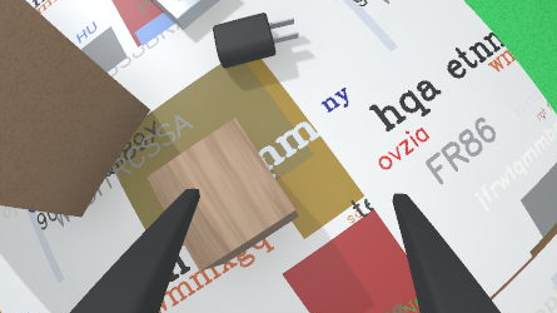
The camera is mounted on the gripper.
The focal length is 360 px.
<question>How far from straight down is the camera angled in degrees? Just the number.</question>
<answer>14</answer>
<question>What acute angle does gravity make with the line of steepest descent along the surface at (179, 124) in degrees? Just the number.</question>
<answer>90</answer>
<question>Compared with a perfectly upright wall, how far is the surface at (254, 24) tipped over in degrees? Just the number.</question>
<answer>88</answer>
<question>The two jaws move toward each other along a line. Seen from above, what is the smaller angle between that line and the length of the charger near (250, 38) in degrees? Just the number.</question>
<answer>16</answer>
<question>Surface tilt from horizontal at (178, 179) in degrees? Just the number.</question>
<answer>0</answer>
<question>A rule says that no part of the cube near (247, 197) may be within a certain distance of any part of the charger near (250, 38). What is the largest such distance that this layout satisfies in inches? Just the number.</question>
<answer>2.3</answer>
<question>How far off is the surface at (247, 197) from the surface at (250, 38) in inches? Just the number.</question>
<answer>4.6</answer>
